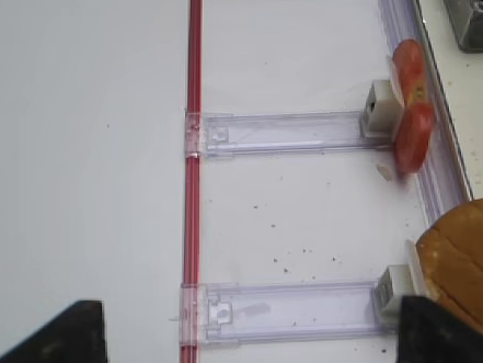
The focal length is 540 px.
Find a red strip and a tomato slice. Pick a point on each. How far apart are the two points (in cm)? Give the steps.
Red strip: pixel (190, 351), depth ≈ 32.7 cm
Tomato slice: pixel (412, 143), depth ≈ 34.5 cm
Gap in the image plane ≈ 19.1 cm
Depth gap = 34.5 - 32.7 = 1.8 cm
Total distance = sqrt(gap in the image plane^2 + depth gap^2) = sqrt(19.1^2 + 1.8^2) = 19.2 cm
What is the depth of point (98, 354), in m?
0.115
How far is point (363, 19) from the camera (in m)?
0.463
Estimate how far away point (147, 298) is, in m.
0.344
